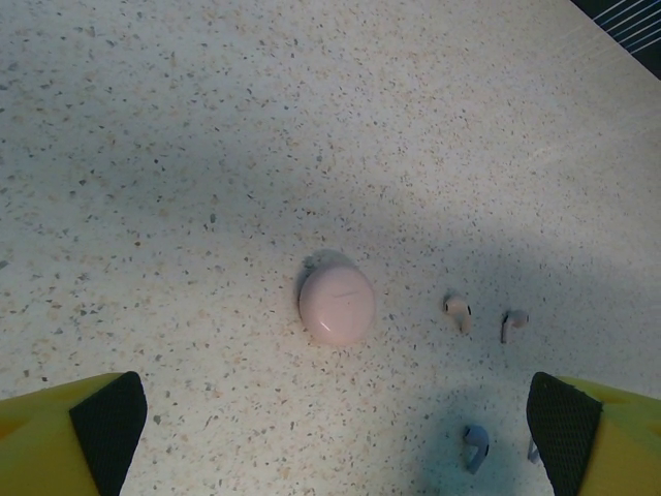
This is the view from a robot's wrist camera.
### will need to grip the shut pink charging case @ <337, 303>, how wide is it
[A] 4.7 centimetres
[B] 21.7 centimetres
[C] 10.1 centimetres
A

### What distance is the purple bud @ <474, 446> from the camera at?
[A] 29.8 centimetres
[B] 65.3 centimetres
A

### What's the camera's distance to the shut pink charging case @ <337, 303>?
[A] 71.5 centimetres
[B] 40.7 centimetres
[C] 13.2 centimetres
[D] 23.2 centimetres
D

